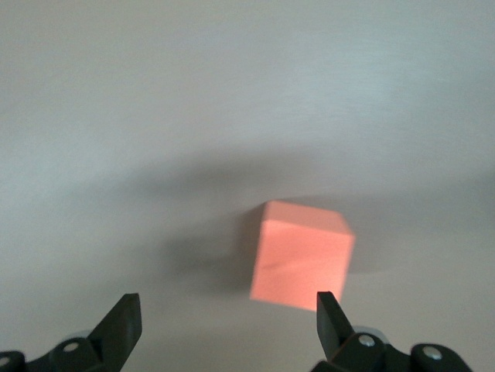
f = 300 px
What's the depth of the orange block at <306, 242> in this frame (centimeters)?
About 19.9cm.
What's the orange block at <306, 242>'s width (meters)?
About 0.061m.
